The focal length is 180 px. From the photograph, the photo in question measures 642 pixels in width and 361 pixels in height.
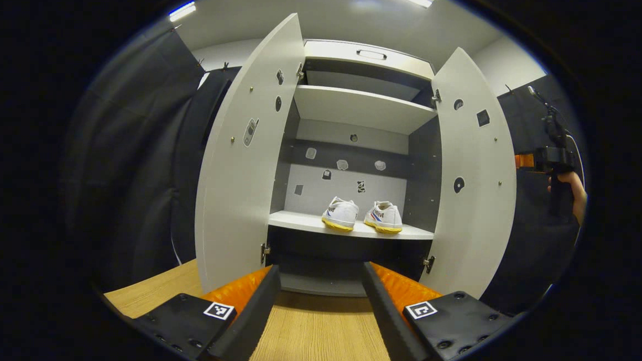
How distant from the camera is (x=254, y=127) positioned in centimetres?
29.5

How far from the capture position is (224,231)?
0.228 meters

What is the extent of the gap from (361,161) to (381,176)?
0.111 metres

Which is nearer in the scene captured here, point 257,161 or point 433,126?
point 257,161

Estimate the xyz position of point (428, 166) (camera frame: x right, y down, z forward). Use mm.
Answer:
(383, -61, 545)

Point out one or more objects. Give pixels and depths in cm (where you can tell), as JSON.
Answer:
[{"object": "wooden tabletop", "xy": [311, 338]}, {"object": "shoe cabinet", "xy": [355, 150], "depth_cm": 74.5}]

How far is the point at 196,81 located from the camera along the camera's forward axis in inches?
33.29

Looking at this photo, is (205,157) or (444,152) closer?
(205,157)

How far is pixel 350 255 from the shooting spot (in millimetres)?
674

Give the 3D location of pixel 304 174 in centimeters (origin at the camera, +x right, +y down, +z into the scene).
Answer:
(-6.9, -2.6, 73.6)

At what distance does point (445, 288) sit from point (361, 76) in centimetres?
88.1

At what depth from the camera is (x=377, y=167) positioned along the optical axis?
73.4 cm

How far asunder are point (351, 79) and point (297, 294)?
39.15 inches

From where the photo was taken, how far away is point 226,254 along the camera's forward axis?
23.2cm

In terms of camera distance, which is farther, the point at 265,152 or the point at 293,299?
the point at 293,299

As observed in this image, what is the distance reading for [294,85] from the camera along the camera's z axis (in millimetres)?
486

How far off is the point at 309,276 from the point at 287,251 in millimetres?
195

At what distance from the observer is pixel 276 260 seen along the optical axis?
1.929 feet
